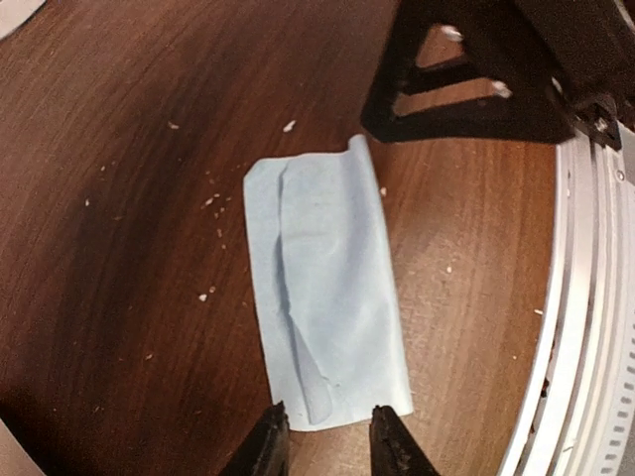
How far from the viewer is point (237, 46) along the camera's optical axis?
7.57 inches

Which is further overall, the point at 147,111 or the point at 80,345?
the point at 147,111

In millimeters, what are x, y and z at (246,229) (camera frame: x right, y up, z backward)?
(-40, 9, -163)

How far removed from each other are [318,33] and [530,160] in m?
0.174

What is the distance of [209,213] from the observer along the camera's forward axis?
0.163 meters

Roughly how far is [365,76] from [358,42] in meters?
0.035

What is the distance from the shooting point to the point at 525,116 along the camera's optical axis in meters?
0.080

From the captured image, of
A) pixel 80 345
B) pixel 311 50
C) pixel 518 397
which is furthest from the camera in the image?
pixel 311 50

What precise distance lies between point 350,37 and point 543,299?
218 mm

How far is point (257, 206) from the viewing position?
166mm

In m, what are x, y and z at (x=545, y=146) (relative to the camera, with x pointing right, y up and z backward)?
(0.164, 0.076, -0.206)

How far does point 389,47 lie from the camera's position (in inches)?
3.45

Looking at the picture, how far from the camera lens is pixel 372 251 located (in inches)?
6.61

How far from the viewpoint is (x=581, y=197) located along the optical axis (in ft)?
0.652

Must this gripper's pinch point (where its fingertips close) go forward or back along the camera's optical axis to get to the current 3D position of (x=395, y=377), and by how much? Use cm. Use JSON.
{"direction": "forward", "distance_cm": 5.8}

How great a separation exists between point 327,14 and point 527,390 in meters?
0.289

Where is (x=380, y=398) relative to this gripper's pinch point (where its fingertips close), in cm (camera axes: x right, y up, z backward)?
(2.5, -1.9, -5.6)

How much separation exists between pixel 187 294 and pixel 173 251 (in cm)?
2.3

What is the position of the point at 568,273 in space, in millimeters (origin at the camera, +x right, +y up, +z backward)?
(161, -17, -182)

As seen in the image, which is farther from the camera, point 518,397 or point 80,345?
point 518,397

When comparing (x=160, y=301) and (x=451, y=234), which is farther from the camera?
(x=451, y=234)

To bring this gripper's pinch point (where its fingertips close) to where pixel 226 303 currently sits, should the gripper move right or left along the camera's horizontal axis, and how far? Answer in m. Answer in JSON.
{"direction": "left", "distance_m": 0.048}

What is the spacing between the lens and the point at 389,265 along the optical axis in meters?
0.164

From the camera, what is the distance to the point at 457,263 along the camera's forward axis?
0.567 ft

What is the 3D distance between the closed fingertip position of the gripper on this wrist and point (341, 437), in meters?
0.064

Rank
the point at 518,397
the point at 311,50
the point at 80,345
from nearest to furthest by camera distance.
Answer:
the point at 80,345
the point at 518,397
the point at 311,50

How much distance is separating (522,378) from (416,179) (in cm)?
13.2
